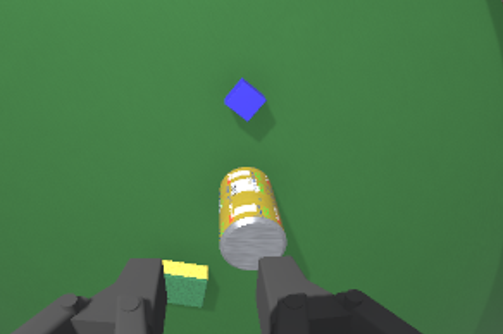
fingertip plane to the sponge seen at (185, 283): 28.0 centimetres.
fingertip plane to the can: 18.9 centimetres.
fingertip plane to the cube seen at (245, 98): 27.4 centimetres.
